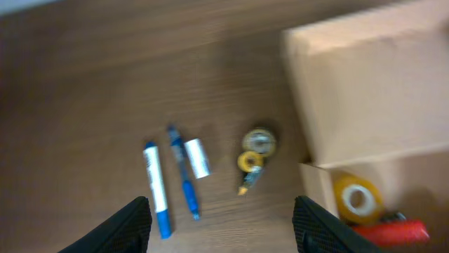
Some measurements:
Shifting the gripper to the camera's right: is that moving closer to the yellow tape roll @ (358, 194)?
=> yes
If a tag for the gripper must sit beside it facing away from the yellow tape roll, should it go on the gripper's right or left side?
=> left
